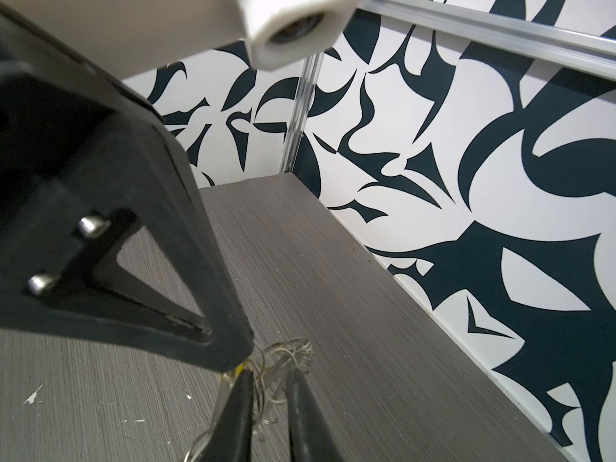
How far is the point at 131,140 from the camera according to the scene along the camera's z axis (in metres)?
0.058

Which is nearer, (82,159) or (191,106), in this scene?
(82,159)

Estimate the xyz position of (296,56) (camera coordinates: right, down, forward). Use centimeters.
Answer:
(-0.4, -5.4, 8.6)

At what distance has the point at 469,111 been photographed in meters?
0.465

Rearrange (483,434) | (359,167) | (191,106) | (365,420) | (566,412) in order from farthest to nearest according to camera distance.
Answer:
(359,167)
(191,106)
(566,412)
(483,434)
(365,420)

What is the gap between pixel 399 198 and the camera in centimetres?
58.9

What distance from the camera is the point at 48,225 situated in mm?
57

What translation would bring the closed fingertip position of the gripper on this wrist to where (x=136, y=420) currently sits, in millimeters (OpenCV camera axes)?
(-193, 162, 190)

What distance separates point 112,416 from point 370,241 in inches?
22.60

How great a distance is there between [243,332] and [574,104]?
0.498m

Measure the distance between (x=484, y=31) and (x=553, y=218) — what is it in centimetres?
26.6

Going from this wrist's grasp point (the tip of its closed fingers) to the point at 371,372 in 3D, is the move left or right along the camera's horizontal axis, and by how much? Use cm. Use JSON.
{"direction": "right", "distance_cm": 11.1}

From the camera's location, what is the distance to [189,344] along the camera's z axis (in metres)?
0.084

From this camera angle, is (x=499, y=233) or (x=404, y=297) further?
(x=404, y=297)

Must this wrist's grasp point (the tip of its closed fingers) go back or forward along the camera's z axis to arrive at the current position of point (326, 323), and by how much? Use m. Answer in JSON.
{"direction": "forward", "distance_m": 0.367}

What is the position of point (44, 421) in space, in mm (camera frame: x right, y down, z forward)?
(-299, 204, 252)

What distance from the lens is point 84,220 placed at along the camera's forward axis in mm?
60

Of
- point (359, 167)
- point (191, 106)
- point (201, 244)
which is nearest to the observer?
point (201, 244)

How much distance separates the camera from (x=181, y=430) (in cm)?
29.2

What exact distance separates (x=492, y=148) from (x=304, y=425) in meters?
0.510

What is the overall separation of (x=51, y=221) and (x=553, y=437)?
686mm

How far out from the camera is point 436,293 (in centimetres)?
56.6

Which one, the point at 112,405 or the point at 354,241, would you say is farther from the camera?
the point at 354,241

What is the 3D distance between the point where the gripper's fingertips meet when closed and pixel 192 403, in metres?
0.303

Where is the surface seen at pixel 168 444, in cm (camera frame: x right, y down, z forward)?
(-16.3, 23.4, 27.9)

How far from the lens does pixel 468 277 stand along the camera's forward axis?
51.8 centimetres

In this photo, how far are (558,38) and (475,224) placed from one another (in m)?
0.246
